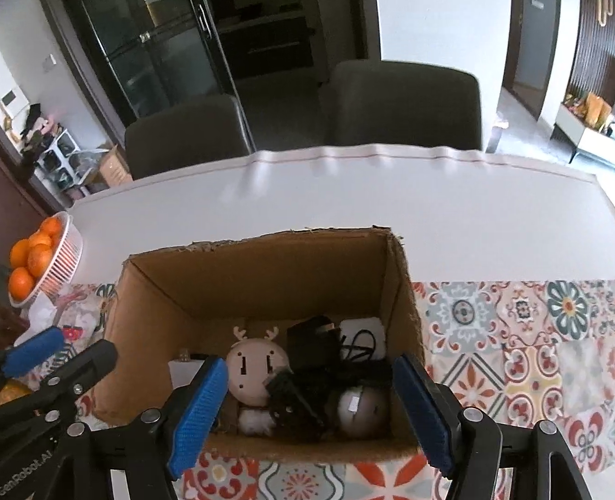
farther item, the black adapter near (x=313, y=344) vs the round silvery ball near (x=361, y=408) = The black adapter
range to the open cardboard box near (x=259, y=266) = 23.0 centimetres
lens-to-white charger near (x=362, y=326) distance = 26.6 centimetres
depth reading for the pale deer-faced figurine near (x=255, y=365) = 25.9 centimetres
